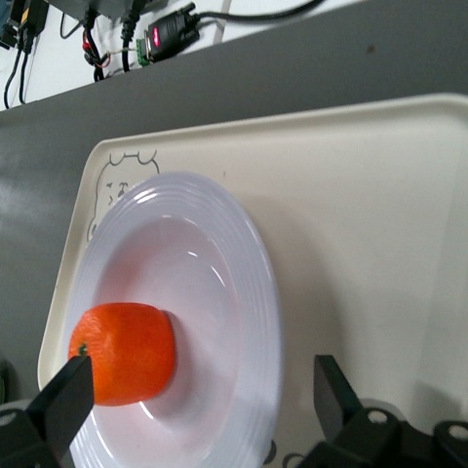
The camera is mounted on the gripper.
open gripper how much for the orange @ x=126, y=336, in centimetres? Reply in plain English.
The span of the orange @ x=126, y=336 from edge to edge is 7.0 centimetres.
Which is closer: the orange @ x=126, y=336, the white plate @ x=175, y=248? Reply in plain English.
Of the orange @ x=126, y=336 and the white plate @ x=175, y=248, nearest the camera position is the orange.
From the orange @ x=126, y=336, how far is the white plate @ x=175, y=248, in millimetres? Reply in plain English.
In the real scene, the orange @ x=126, y=336 and the white plate @ x=175, y=248 are separated by 73 millimetres, point to point.
